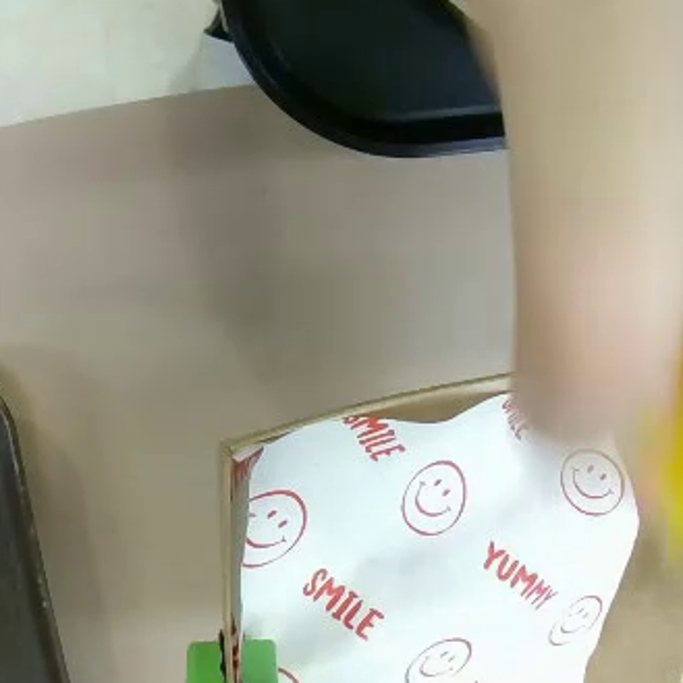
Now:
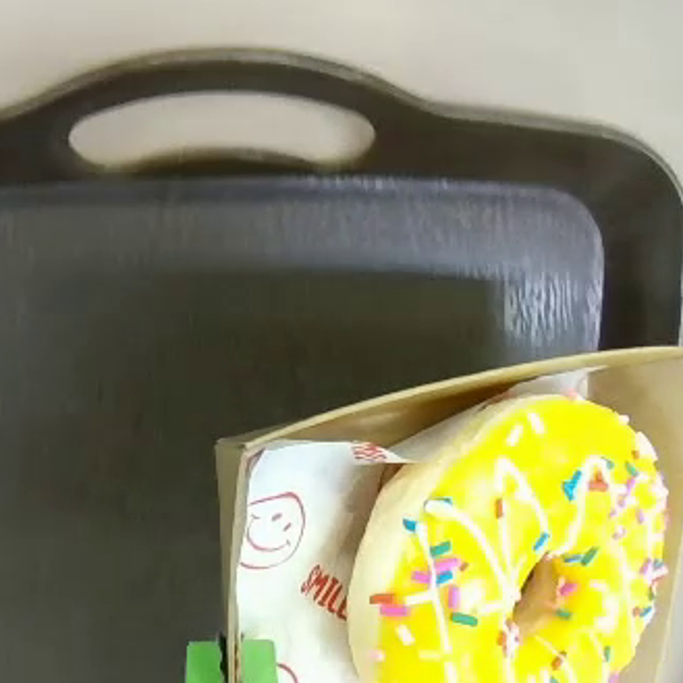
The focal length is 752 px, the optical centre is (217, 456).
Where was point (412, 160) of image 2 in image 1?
out of view
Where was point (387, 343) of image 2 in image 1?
out of view
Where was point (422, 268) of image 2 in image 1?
out of view
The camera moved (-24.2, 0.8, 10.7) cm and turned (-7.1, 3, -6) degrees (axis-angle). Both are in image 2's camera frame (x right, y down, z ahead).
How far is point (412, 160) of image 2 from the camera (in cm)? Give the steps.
Same point in image 1: out of view, so can't triangulate
Estimated depth ≈ 20.3 cm
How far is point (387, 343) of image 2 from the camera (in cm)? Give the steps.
Same point in image 1: out of view, so can't triangulate
Estimated depth ≈ 22.9 cm
